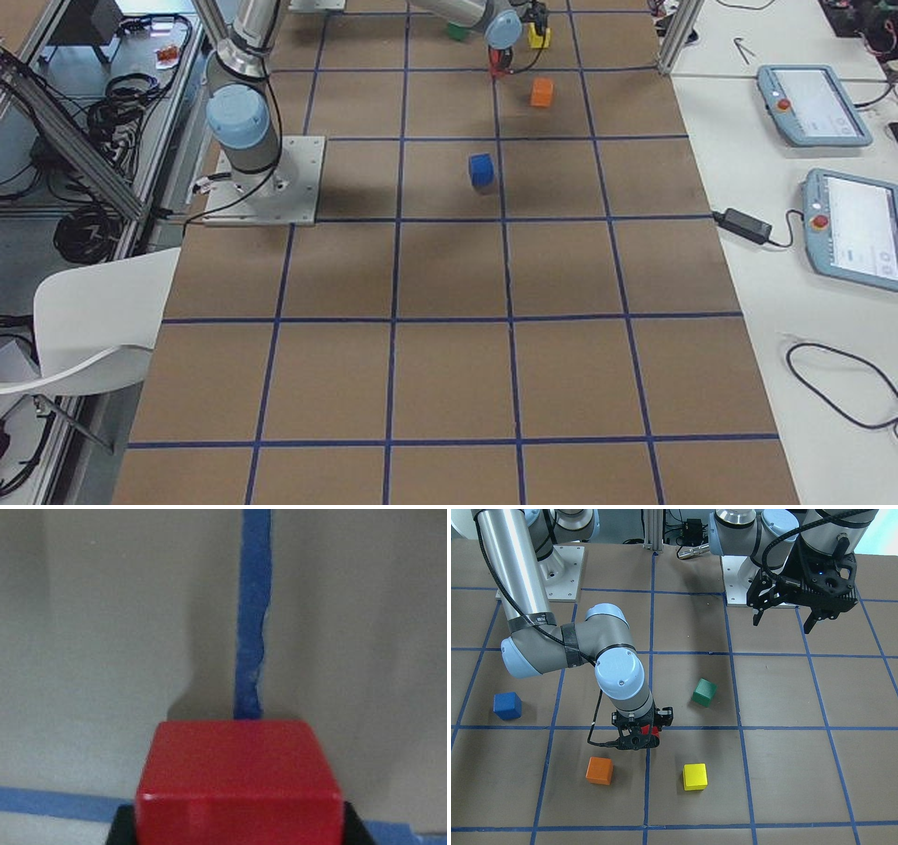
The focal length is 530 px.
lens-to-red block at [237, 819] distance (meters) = 0.130
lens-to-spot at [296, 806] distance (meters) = 0.130
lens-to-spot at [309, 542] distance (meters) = 0.157
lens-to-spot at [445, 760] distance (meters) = 0.172
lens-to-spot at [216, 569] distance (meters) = 0.162
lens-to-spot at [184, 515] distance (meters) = 0.158
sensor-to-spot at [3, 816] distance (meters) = 0.193
